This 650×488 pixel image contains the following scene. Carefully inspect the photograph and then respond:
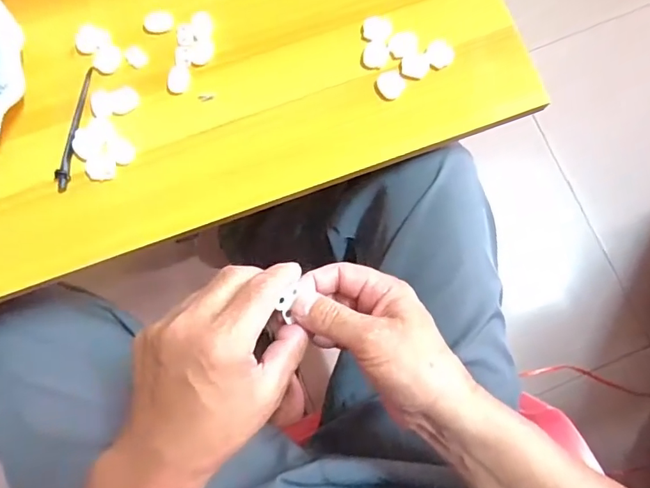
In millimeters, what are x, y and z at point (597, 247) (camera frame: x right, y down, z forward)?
(518, 7, 862)

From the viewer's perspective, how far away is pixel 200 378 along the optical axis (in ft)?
0.826

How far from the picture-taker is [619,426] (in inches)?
29.65

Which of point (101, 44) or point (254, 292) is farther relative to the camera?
point (101, 44)

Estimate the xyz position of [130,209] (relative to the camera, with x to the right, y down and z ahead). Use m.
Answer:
(-0.157, -0.028, 0.387)

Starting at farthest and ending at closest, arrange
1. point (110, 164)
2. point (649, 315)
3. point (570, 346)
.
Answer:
1. point (570, 346)
2. point (649, 315)
3. point (110, 164)

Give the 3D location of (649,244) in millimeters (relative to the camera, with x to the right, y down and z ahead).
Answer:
(655, 2, 912)

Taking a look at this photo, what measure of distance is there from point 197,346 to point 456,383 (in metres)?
0.153

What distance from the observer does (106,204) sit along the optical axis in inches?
15.16

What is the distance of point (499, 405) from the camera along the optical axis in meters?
0.285

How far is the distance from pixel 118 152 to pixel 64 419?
0.832ft

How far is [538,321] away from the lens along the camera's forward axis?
101.4 cm

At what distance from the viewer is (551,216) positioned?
94.2cm

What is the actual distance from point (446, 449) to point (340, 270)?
134 millimetres

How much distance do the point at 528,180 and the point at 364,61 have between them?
713 millimetres

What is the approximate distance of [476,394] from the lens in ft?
0.928

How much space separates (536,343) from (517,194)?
33.6 centimetres

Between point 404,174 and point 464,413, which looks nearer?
point 464,413

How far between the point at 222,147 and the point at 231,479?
28.7 centimetres

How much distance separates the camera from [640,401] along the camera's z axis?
2.456 ft

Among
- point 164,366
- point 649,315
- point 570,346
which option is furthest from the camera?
point 570,346

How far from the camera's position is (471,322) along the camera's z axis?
384 millimetres
